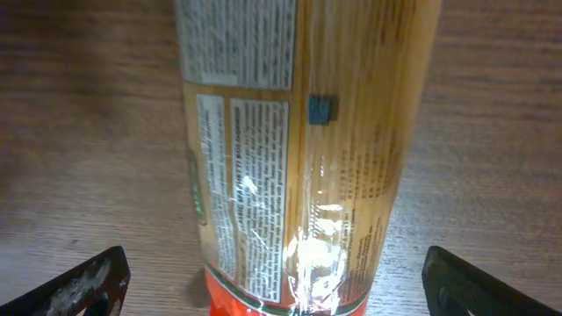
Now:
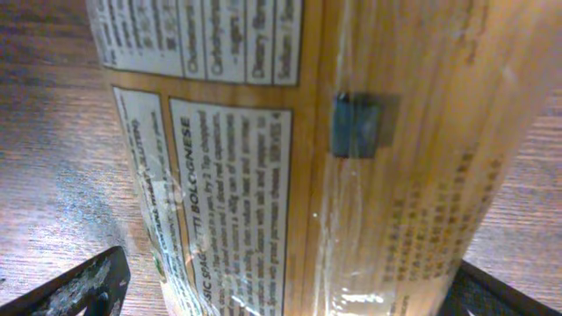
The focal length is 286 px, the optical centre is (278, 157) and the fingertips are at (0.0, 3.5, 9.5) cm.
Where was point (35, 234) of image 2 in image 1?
[106, 202]
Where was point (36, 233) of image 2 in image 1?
[107, 202]
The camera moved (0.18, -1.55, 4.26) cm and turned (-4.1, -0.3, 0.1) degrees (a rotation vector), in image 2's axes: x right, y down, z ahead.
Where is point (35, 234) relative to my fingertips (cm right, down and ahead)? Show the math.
In image 1: (106, 202)
Lens distortion: small
Without the rotation = (106, 202) rotated by (4.1, 0.3, -0.1) degrees = (110, 181)
Disparity in x = 110 − 35 = 75 px
Pixels from centre = 110 − 278 = -168 px
Depth = (focal length × move right − pixels from centre × move ahead) ÷ disparity = (286 × 0.18 − (-168) × 4.26) ÷ 75 = (51.48 − (-715.68)) ÷ 75 = 767.16 ÷ 75 = 10.2 cm
Right of the camera = (x − centre x) × depth ÷ focal length = (35 − 278) × 10.2 ÷ 286 = -8.7 cm
Down from the camera = (y − centre y) × depth ÷ focal length = (234 − 157) × 10.2 ÷ 286 = 2.7 cm
Offset = (right, down, depth) − fingertips = (-8.7, 2.7, 10.2) − (0.0, 3.5, 9.5) = (-8.7, -0.8, 0.7) cm
If I closed now, would that point be between the fingertips? no
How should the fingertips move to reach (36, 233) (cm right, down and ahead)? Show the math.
In image 1: (107, 202)
Lens distortion: small
Without the rotation = (107, 202) rotated by (4.1, 0.3, -0.1) degrees = (111, 181)
Disparity in x = 111 − 36 = 75 px
Pixels from centre = 111 − 278 = -167 px
Depth = (focal length × move right − pixels from centre × move ahead) ÷ disparity = (286 × 0.18 − (-167) × 4.26) ÷ 75 = (51.48 − (-711.42)) ÷ 75 = 762.9 ÷ 75 = 10.2 cm
Right of the camera ≈ -8.8 cm
Down from the camera ≈ 2.8 cm
Offset = (right, down, depth) − fingertips = (-8.8, 2.8, 10.2) − (0.0, 3.5, 9.5) = (-8.8, -0.7, 0.7) cm
If I closed now, would that point be between the fingertips? no
